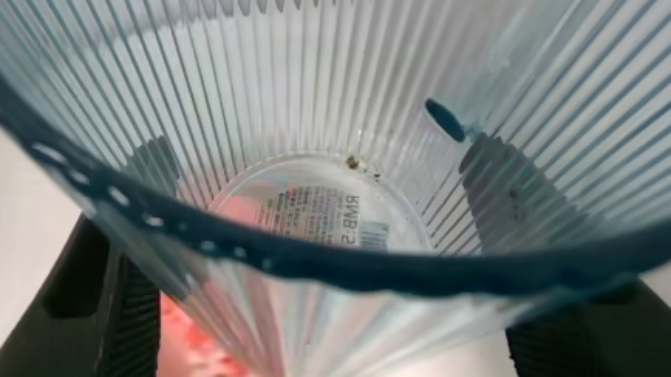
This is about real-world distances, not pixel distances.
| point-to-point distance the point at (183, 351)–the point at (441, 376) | 152 millimetres |
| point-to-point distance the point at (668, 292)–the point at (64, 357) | 297 millimetres |
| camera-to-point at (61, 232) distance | 363 millimetres |
